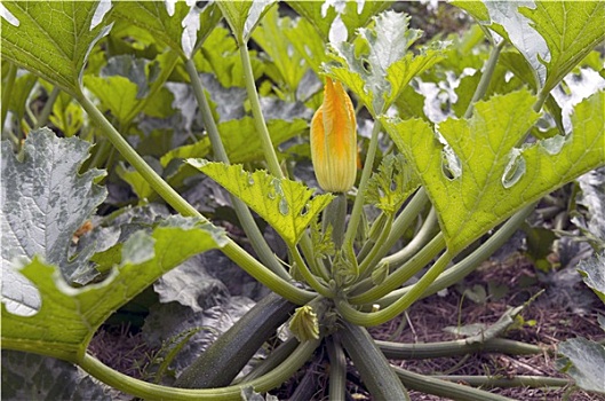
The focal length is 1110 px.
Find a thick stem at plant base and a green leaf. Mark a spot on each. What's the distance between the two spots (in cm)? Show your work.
Thick stem at plant base: pixel (192, 212), depth: about 131.7 cm
Green leaf: pixel (269, 197), depth: about 119.6 cm
Gap across the image: about 9.6 cm
Depth gap = 131.7 - 119.6 = 12.1 cm
Total distance = sqrt(gap across the image^2 + depth gap^2) = sqrt(9.6^2 + 12.1^2) = 15.4 cm
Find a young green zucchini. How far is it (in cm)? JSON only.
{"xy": [237, 345], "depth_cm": 137.4}
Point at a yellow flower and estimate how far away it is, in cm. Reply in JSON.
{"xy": [334, 140], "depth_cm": 133.6}
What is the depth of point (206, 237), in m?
1.05
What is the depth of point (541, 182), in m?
1.16
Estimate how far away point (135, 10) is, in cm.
153.0
